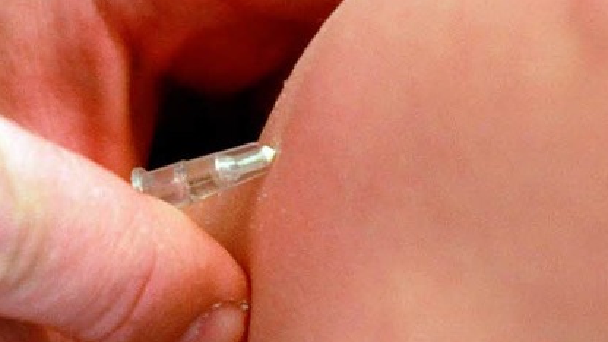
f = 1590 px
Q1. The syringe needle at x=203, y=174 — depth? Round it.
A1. 24 centimeters

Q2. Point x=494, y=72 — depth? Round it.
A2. 19 centimeters

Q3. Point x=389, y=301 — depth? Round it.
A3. 20 centimeters

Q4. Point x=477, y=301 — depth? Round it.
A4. 20 centimeters

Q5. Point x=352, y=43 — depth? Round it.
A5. 21 centimeters

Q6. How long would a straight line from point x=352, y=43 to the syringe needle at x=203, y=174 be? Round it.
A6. 4 centimeters

